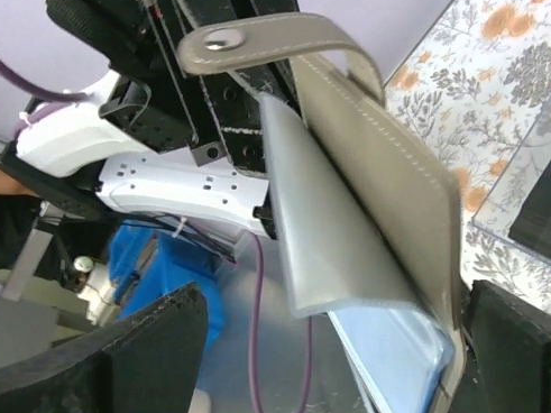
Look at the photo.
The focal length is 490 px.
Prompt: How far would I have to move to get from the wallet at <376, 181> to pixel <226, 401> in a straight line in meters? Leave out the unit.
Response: 0.669

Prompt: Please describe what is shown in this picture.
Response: A gripper with dark fingers holds an open taupe wallet with a snap strap, with white and black robotic arm parts, a blue object and a floral-patterned surface in the background.

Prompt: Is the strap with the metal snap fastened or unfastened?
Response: It is unfastened.

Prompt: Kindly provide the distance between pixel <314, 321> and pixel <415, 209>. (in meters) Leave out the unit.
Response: 0.528

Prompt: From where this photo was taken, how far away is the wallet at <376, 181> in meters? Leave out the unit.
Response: 0.127

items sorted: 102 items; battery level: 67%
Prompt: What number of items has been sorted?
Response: A total of 102 items has been sorted.

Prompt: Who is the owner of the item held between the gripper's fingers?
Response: The photo does not show this.

